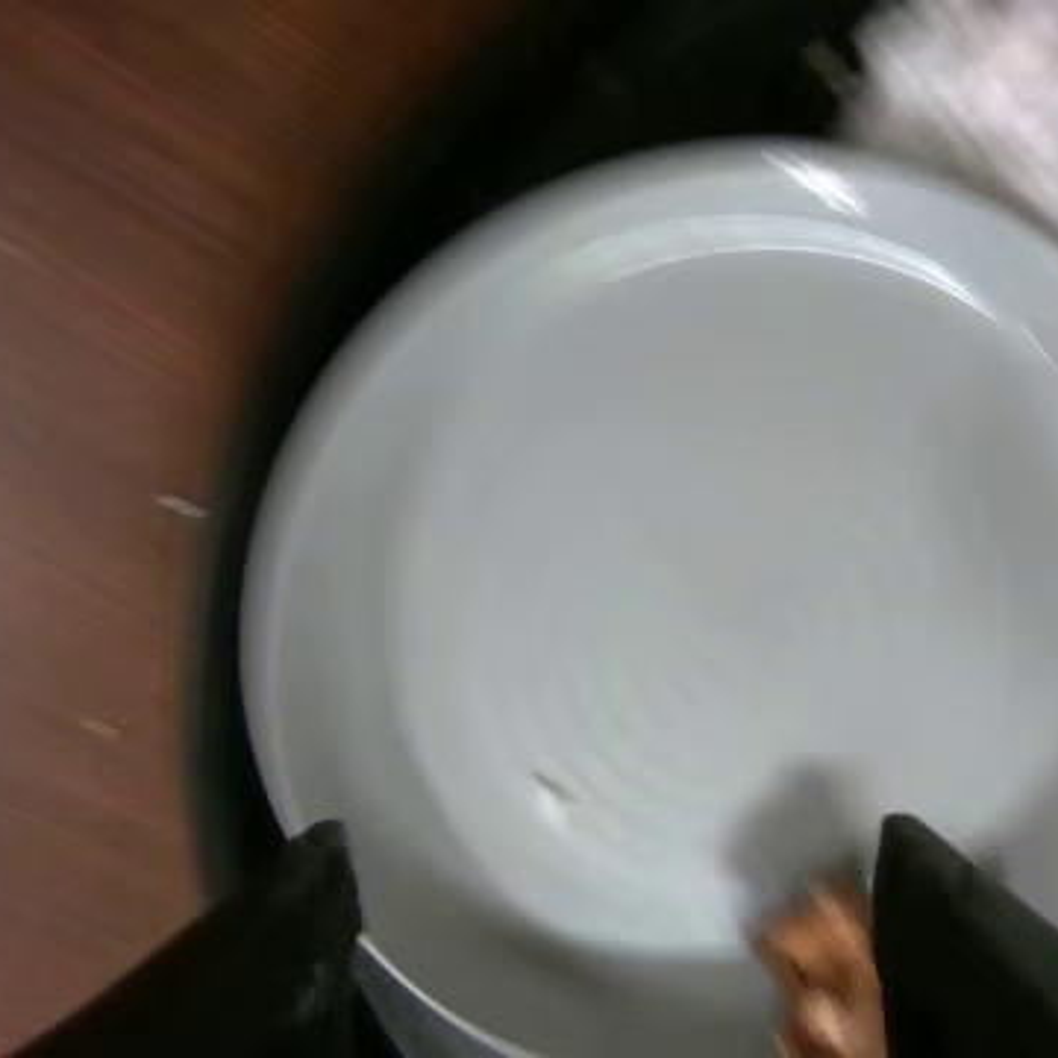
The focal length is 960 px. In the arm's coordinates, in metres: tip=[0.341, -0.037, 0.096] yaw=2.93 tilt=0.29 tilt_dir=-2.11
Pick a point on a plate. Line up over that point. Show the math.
Plate: at (742, 568)
Spot straight below the gripper: (572, 607)
Gap right in the picture ≈ 0.035 m
Gap up in the picture ≈ 0.008 m
Picture right, in the arm's axes = (cos(yaw), sin(yaw)) = (cos(2.93), sin(2.93)) = (-0.978, 0.210)
Picture up, in the arm's axes = (-sin(yaw), cos(yaw)) = (-0.210, -0.978)
Move = gap right · picture right + gap up · picture up = 0.035 · (-0.978, 0.210) + 0.008 · (-0.210, -0.978) = (-0.036, 0.000) m
Target = tip + move = (0.341, -0.037) + (-0.036, 0.000) = (0.305, -0.037) m
Distance to move = √((-0.036)² + 0.000²) = 0.036 m
Already lined up (within 0.02 m)? 0.036 ≥ 0.02, so no
